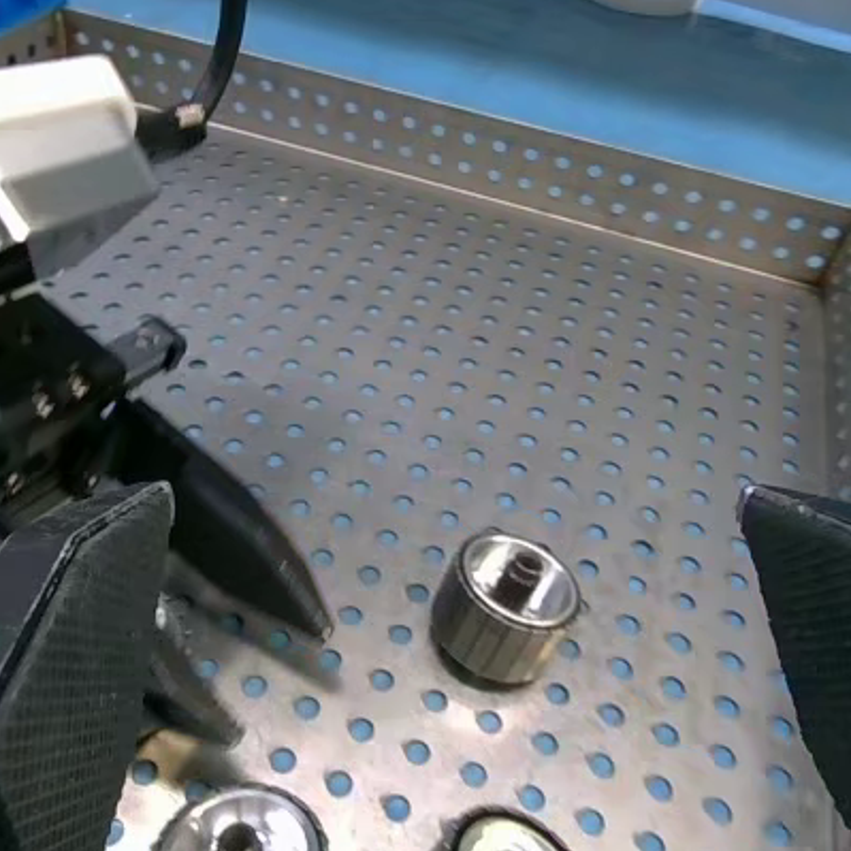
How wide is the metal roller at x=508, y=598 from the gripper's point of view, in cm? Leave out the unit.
3.2
